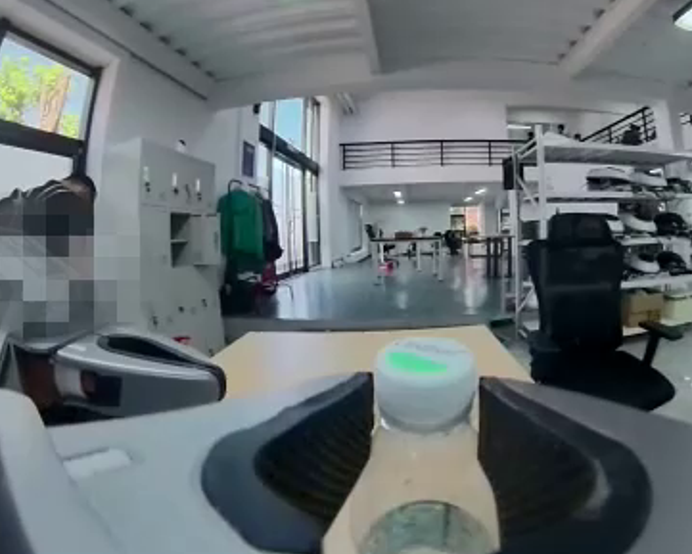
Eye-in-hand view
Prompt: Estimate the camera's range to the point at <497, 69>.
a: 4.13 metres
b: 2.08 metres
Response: b

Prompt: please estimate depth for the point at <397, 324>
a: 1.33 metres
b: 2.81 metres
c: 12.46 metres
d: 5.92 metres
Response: b

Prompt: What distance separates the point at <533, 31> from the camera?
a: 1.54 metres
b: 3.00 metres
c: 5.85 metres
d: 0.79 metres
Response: a

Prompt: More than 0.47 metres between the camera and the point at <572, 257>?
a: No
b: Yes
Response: b

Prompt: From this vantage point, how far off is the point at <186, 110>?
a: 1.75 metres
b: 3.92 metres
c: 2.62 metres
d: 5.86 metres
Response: c

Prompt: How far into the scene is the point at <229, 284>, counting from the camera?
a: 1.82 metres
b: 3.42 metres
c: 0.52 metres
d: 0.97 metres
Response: b

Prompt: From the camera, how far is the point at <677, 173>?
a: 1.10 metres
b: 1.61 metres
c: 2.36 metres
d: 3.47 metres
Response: b

